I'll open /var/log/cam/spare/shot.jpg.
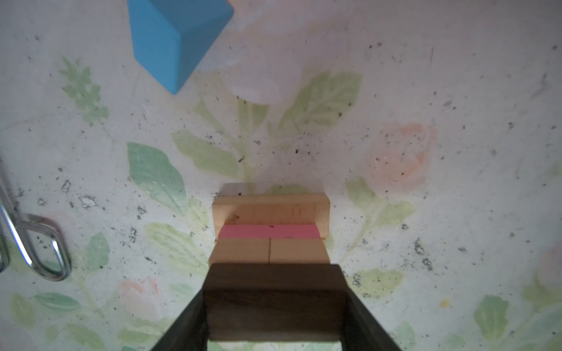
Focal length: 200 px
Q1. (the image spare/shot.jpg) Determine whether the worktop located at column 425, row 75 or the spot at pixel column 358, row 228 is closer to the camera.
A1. The worktop located at column 425, row 75.

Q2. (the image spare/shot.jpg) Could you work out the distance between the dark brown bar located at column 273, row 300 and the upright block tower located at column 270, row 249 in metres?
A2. 0.026 meters.

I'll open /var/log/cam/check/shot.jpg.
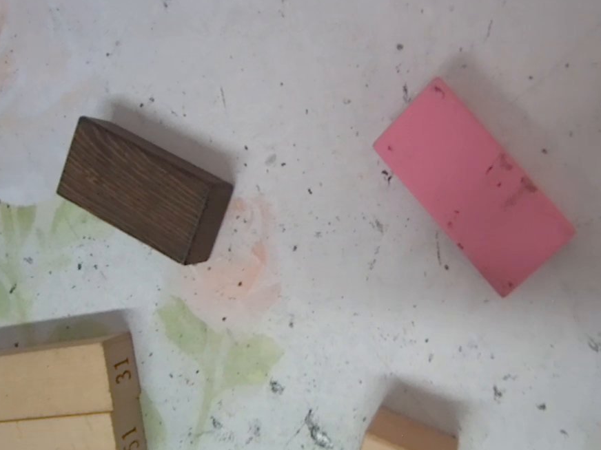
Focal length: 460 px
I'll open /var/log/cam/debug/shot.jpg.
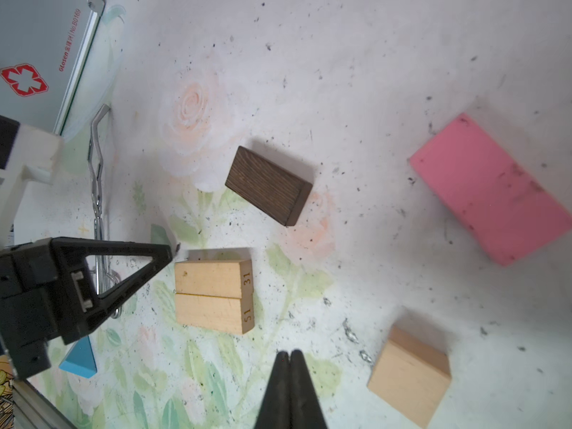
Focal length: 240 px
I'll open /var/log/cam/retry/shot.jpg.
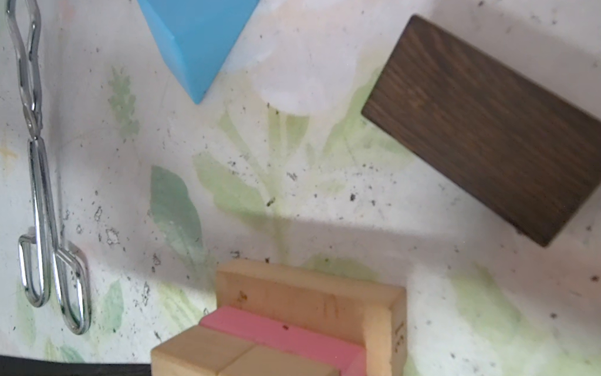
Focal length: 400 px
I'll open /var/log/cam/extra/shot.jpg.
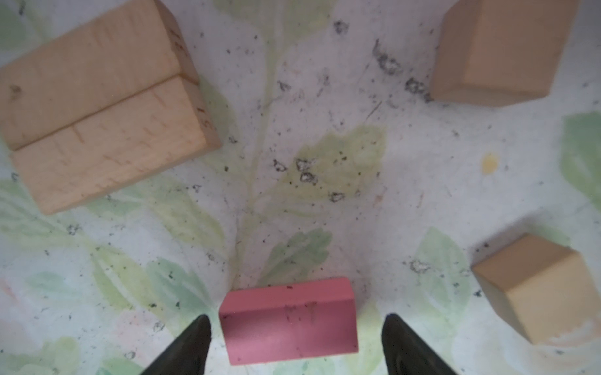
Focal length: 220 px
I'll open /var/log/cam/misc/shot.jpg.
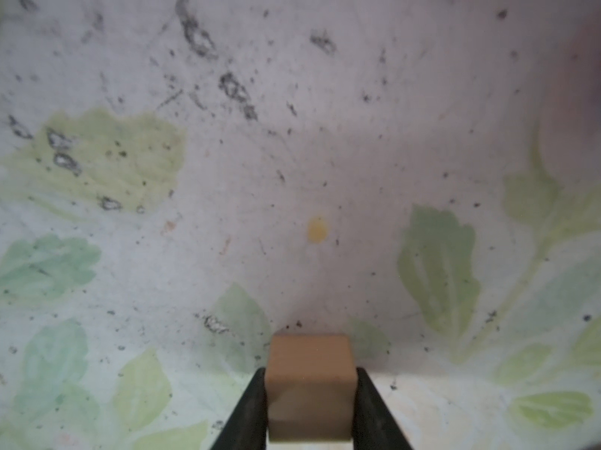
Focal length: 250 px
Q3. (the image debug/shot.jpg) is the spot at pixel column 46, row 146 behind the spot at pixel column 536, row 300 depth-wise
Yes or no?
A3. Yes.

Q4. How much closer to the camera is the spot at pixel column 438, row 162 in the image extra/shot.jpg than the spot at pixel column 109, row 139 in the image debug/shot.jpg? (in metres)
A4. 0.199 meters.

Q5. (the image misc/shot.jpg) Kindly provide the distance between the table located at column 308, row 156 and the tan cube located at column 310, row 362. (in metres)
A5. 0.063 meters.

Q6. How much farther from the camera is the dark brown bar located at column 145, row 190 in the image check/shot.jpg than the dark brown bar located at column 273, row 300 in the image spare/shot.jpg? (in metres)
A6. 0.098 meters.

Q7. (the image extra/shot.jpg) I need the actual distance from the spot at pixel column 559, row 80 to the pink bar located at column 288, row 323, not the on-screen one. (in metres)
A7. 0.143 meters.

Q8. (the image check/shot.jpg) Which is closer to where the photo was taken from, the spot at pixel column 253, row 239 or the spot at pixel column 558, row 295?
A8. The spot at pixel column 558, row 295.

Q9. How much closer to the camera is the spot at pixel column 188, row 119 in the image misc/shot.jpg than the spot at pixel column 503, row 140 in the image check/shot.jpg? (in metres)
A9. 0.065 meters.

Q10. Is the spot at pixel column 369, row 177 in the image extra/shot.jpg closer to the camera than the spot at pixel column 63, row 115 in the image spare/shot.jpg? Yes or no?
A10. Yes.

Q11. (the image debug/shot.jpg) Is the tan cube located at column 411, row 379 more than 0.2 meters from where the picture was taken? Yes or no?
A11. No.

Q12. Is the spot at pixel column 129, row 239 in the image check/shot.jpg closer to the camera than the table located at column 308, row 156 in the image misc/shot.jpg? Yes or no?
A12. No.

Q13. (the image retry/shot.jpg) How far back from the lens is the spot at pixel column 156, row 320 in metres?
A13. 0.211 meters.

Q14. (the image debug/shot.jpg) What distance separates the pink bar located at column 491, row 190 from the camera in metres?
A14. 0.103 meters.

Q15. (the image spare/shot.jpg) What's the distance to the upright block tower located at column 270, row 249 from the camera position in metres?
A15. 0.102 meters.

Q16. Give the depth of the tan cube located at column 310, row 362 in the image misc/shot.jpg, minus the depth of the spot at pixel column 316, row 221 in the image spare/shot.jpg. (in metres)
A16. -0.043 meters.

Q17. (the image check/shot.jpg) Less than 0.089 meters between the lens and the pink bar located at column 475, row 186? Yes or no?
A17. No.

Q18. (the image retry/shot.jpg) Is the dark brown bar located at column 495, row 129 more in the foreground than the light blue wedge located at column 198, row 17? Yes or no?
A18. Yes.

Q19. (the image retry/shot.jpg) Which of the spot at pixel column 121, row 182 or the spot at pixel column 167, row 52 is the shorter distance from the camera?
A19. The spot at pixel column 167, row 52.

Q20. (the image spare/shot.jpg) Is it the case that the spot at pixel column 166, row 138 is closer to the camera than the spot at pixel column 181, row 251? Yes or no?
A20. Yes.

